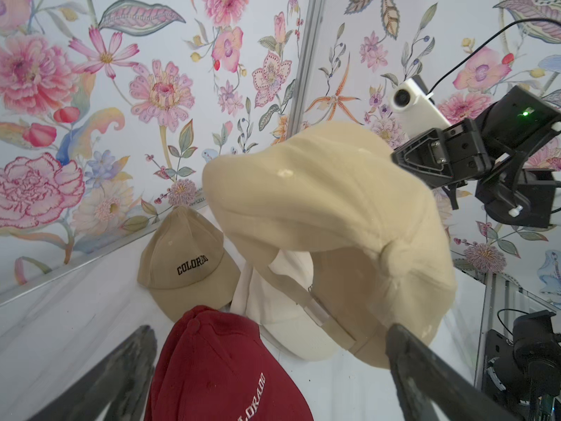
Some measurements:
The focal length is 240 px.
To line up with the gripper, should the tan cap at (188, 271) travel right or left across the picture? Right.
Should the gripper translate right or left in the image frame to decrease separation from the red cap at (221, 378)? Left.
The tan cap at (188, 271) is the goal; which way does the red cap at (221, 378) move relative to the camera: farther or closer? Farther.
